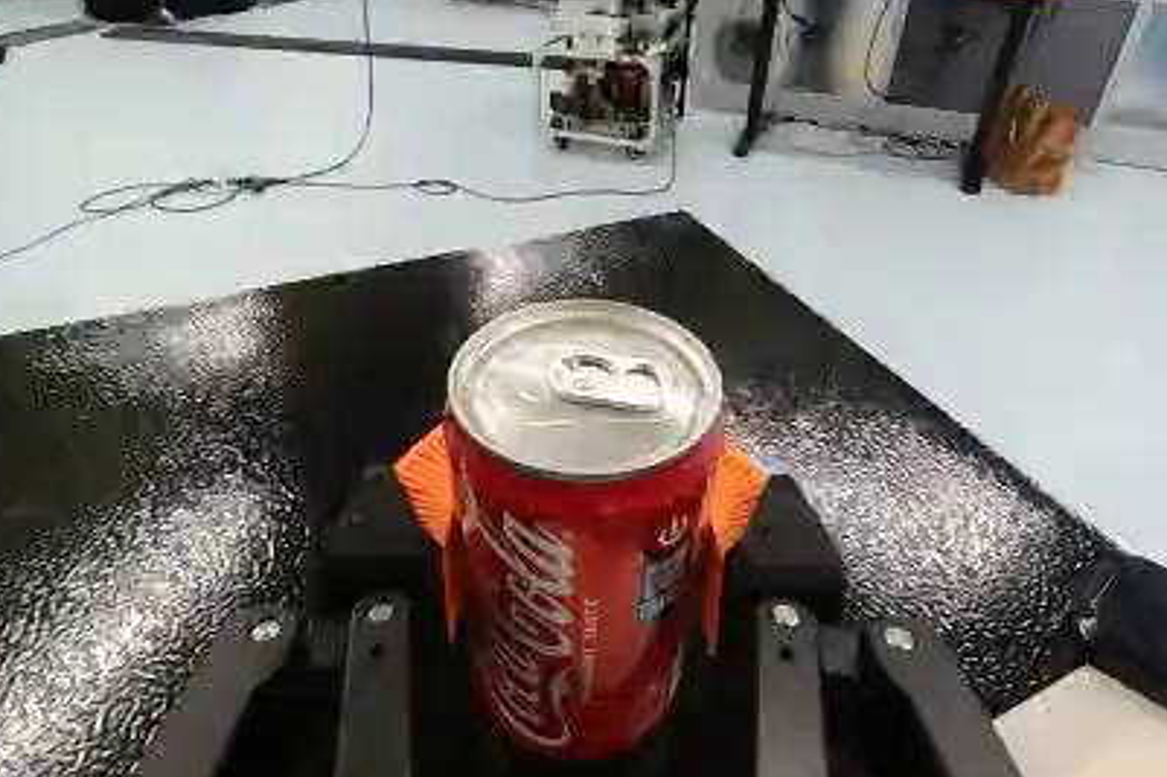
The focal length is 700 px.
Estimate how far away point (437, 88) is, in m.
3.569
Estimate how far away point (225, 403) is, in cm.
32.7
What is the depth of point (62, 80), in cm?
349.8
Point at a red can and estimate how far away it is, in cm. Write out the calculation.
Position in the image: (577, 583)
Edge pixels: (461, 529), (694, 529)
Size in the image = 694 - 461 = 233 px
True size ≈ 4.8 cm
Depth = focal length * true size / size in the image = 700 * 4.8 / 233 = 14.4 cm
